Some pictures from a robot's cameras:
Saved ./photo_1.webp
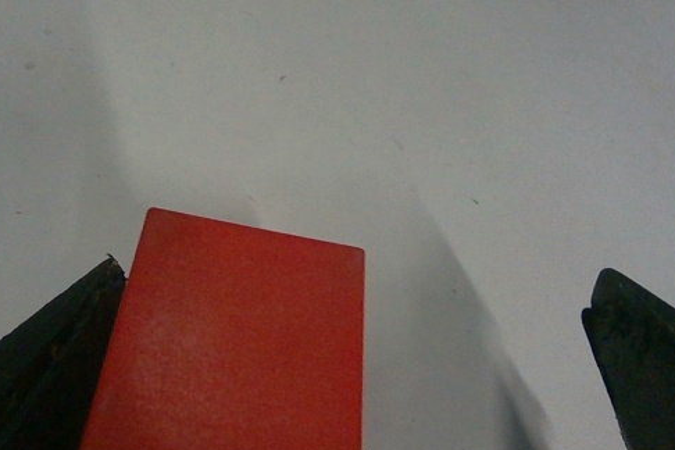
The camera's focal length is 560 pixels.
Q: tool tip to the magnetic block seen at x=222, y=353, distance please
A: Approximately 3.4 centimetres
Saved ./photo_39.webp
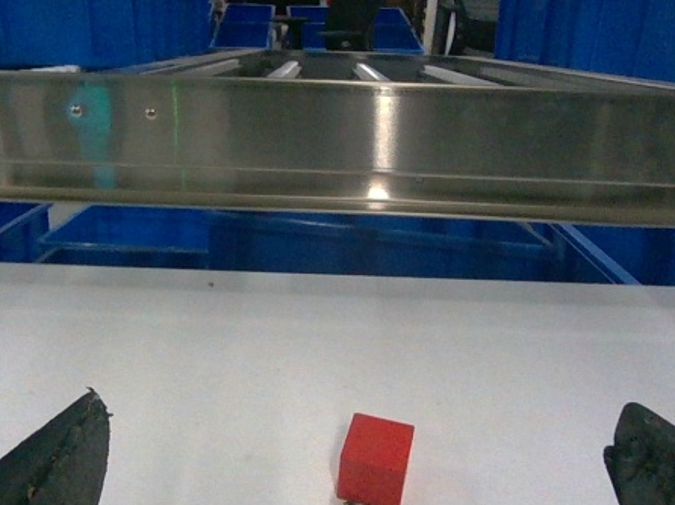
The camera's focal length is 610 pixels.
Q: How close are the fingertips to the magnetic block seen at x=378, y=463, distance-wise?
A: Approximately 23.4 centimetres
